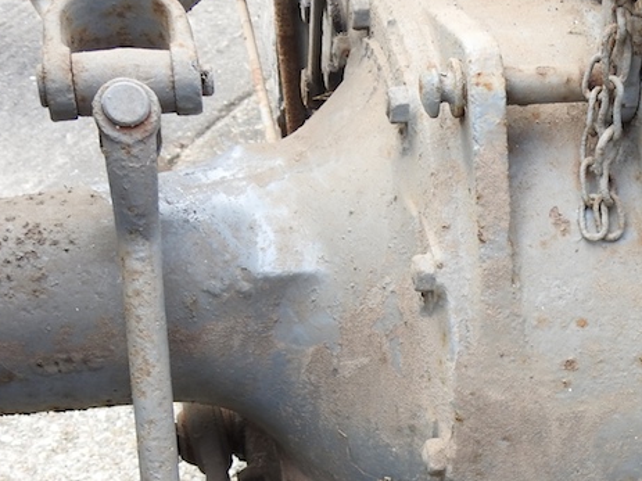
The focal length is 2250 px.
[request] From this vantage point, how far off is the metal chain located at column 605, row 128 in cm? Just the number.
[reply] 127
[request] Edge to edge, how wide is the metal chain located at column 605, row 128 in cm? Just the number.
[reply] 2
